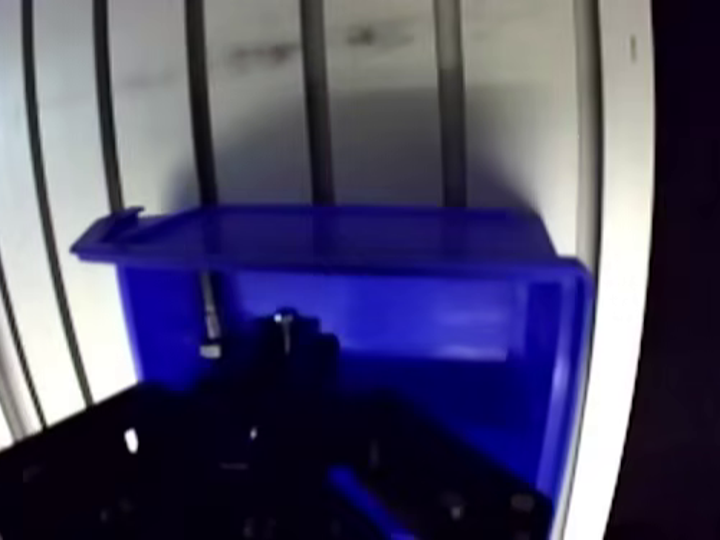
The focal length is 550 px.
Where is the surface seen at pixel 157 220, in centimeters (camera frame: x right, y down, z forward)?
(-7.5, -1.9, 19.4)

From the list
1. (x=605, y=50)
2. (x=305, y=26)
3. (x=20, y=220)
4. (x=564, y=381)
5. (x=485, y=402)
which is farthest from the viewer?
(x=20, y=220)

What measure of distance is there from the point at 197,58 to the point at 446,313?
0.146 meters

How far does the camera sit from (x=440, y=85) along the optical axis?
0.632ft

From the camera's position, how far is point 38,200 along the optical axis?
0.804 feet

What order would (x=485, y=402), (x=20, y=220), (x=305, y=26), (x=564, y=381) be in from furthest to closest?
(x=20, y=220), (x=485, y=402), (x=305, y=26), (x=564, y=381)

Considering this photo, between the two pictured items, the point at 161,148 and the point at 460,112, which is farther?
the point at 161,148

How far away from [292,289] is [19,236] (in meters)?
0.160

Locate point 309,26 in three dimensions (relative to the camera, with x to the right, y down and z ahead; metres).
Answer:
(-0.020, -0.094, 0.197)

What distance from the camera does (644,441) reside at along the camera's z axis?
939mm

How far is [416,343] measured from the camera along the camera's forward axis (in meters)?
0.219

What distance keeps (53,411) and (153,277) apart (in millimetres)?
152

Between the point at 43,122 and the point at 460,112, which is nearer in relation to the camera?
the point at 460,112

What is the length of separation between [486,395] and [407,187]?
0.295 ft

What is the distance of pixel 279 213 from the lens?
204 millimetres

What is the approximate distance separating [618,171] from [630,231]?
0.023 metres

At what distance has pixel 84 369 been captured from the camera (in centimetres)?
27.7

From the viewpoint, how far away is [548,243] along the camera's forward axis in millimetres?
157

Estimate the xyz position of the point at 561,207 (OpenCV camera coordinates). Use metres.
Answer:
(0.074, -0.023, 0.192)

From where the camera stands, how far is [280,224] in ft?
0.607

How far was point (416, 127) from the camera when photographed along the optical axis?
0.196 metres

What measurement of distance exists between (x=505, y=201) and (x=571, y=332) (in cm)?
7.7

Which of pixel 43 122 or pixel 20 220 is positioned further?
pixel 20 220
